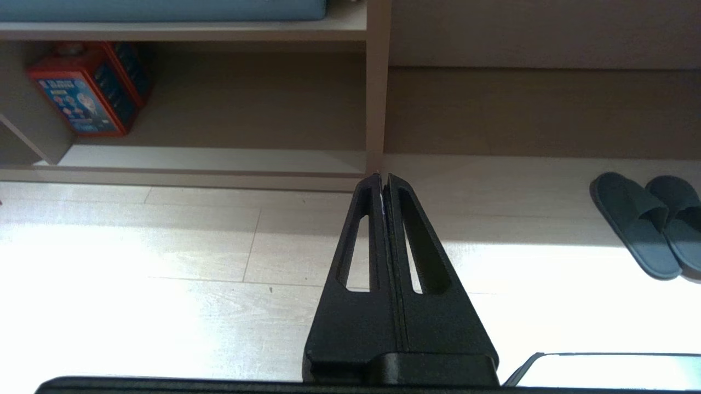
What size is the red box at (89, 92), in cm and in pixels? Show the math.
Actual span: about 16.3 cm
Endpoints: (60, 112), (117, 74)
Span in pixels = sqrt((117 - 60)^2 + (112 - 74)^2) = 69 px
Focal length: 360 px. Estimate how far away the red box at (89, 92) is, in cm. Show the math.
Distance from the camera = focal length * actual span / span in pixels = 360 * 16.3 / 69 = 85.0 cm
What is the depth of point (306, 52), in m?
1.12
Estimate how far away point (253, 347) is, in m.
0.69
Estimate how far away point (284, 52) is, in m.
1.12
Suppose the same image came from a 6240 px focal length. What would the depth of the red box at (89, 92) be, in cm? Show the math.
Distance from the camera = focal length * actual span / span in pixels = 6240 * 16.3 / 69 = 1474.1 cm
